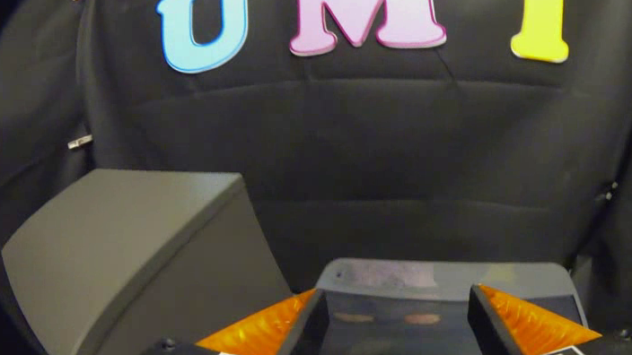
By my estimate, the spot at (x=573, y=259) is 0.67 m from the camera.
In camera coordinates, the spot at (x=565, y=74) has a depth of 0.46 m.
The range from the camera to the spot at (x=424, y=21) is 0.52 m.
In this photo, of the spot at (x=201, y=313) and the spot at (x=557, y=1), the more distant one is the spot at (x=557, y=1).
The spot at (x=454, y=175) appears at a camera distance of 0.66 m.
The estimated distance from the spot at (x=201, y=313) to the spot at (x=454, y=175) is 0.64 m.
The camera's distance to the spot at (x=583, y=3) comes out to 0.35 m.
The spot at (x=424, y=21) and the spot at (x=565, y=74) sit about 0.37 m from each other.
